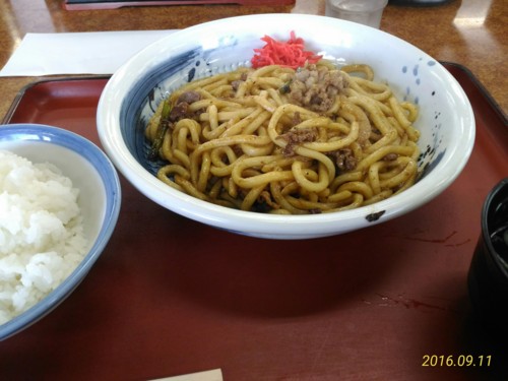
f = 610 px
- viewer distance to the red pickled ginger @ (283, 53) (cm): 44.4
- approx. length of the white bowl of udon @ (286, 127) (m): 0.239
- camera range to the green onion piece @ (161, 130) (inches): 15.8
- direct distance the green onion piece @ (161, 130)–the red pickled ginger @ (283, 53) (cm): 11.2
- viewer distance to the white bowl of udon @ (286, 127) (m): 0.389
